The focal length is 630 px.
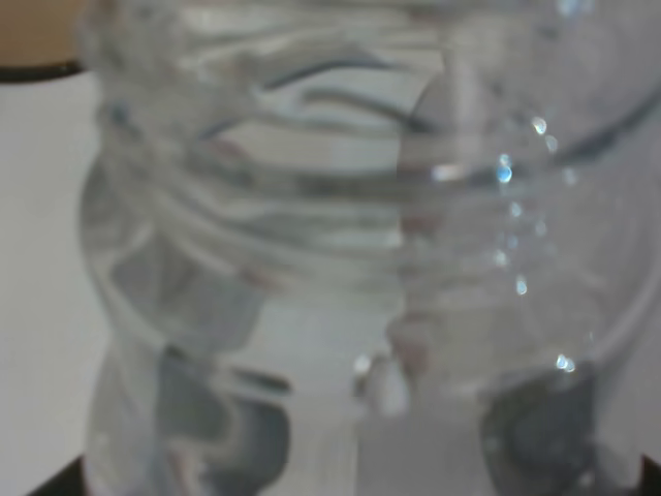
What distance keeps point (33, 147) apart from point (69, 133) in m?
0.014

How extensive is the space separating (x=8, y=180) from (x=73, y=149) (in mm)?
25

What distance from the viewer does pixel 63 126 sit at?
212mm

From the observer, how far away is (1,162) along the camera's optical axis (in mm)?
198

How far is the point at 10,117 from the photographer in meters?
0.194

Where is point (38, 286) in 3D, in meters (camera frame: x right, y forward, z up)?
(-0.103, 0.223, -0.013)

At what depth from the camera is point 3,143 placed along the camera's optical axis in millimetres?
196

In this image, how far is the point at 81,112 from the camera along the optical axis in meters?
0.216

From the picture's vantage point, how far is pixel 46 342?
0.235 meters

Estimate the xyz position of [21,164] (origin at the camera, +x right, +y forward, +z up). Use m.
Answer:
(-0.100, 0.205, 0.027)

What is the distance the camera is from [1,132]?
19.3 cm

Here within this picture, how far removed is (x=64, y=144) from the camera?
216mm

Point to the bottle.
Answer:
(341, 259)
